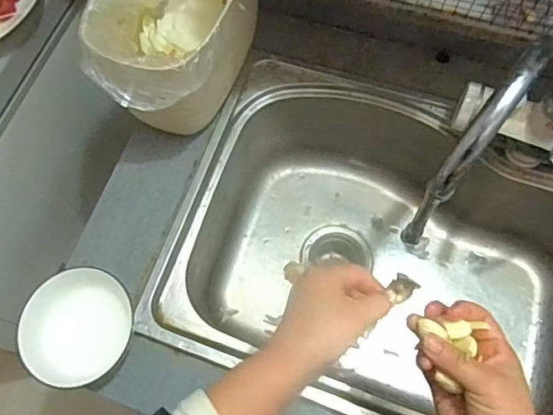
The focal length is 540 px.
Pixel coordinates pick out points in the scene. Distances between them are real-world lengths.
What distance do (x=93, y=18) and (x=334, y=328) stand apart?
40.9 cm

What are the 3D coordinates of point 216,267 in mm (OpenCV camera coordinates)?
(-93, 86, 827)

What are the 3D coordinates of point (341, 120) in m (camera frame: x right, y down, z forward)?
(0.109, -0.152, 0.921)

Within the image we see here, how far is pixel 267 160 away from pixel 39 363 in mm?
471

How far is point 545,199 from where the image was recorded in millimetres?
839

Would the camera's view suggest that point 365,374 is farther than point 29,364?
Yes

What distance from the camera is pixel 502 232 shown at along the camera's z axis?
0.875 meters

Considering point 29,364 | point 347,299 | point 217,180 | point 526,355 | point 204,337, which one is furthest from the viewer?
point 526,355

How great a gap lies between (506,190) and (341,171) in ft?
0.838

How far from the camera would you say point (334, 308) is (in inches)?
17.05

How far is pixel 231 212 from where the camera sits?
0.836 m

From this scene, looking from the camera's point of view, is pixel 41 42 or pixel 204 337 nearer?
pixel 204 337

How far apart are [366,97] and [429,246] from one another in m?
0.267

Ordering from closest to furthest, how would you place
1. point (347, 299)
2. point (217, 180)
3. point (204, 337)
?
point (347, 299) → point (204, 337) → point (217, 180)

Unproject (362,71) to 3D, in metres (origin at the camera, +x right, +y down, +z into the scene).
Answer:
(0.123, -0.199, 0.774)

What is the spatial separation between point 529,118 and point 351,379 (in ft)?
1.366

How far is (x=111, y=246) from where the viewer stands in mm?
687

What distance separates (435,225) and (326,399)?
1.222 feet

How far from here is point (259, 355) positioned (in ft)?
1.372

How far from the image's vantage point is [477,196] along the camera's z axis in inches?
35.00

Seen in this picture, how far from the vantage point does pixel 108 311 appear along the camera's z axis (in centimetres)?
59.1

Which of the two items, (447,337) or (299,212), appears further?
(299,212)

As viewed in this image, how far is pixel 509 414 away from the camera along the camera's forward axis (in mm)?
419
